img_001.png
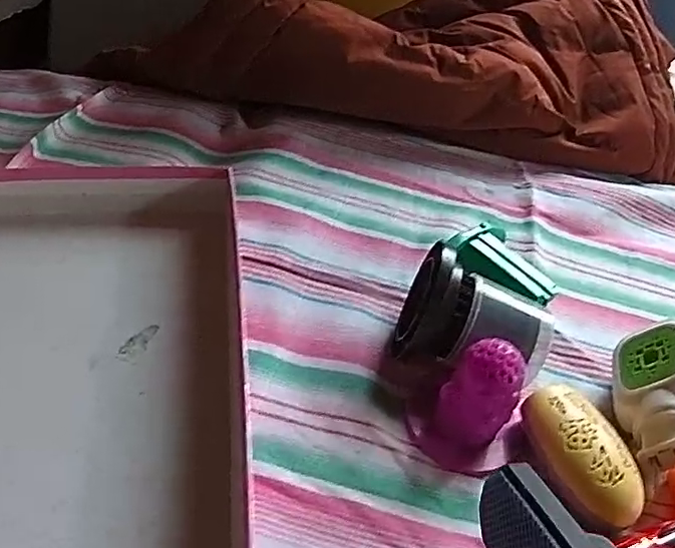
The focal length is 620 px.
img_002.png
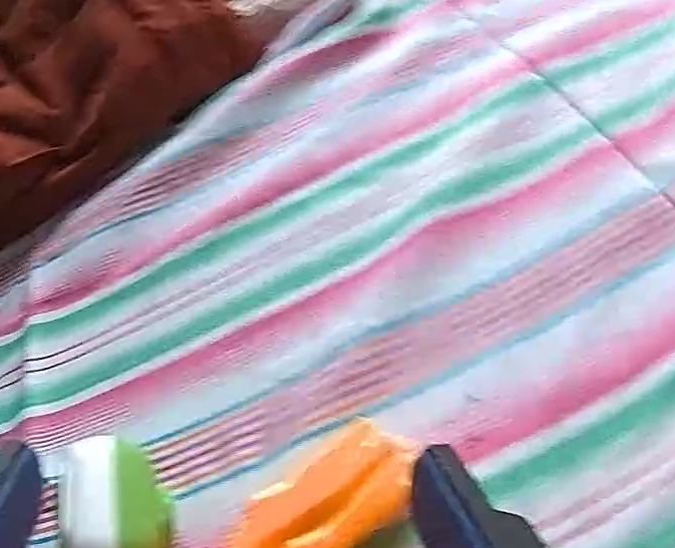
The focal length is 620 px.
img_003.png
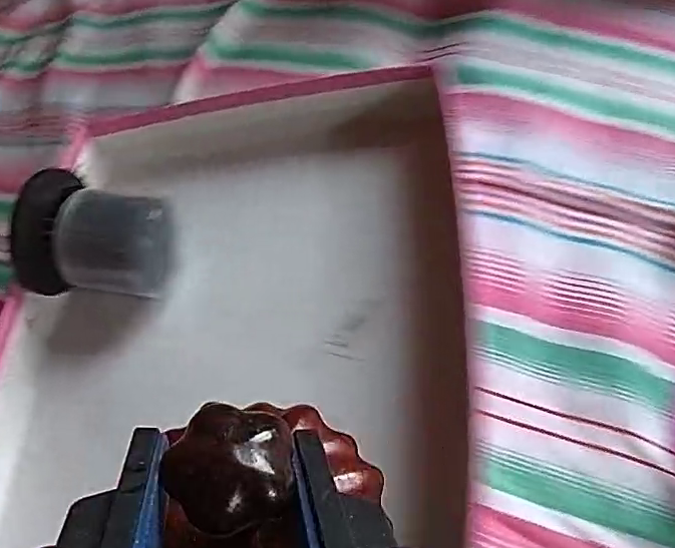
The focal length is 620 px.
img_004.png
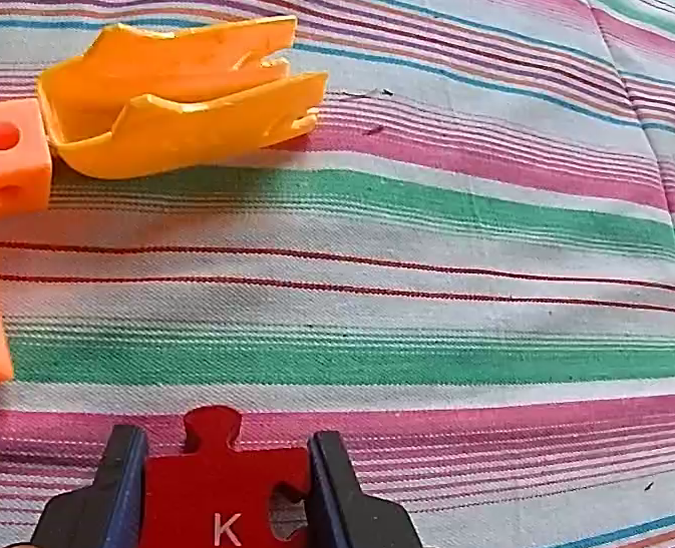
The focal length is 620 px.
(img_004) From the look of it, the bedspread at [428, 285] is 15.8 cm from the camera.
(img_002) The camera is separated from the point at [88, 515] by 18.3 cm.
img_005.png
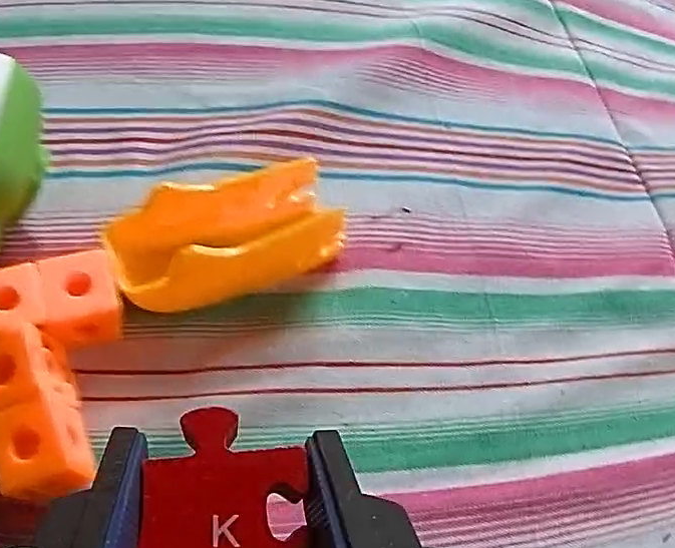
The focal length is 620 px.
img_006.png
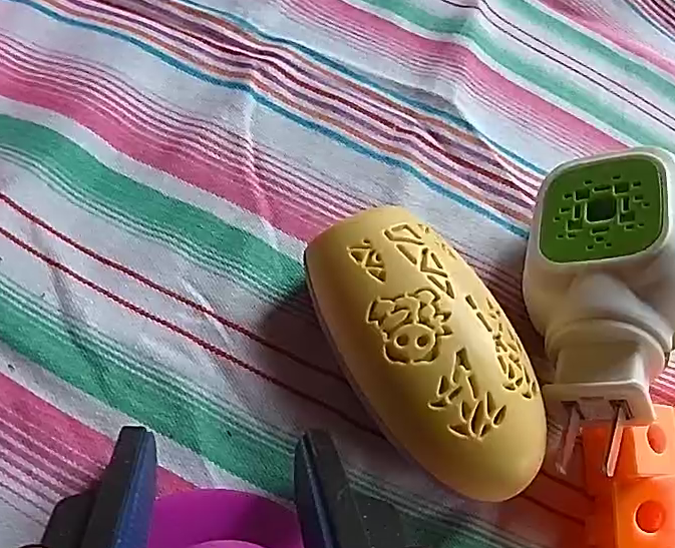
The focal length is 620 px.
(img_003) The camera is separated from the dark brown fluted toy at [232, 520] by 10.2 cm.
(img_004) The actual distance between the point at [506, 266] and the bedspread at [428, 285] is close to 2.8 cm.
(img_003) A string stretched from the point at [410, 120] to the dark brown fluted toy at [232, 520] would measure 20.7 cm.
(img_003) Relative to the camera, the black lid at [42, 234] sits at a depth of 23.2 cm.
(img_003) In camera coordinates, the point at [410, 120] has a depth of 26.9 cm.
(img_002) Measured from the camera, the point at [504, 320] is 23.9 cm away.
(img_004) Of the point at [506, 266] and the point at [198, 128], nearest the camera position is the point at [198, 128].
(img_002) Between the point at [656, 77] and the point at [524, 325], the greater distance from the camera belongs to the point at [656, 77].
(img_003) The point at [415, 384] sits 20.8 cm from the camera.
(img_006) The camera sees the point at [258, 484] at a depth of 12.5 cm.
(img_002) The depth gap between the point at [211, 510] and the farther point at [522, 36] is 12.4 cm.
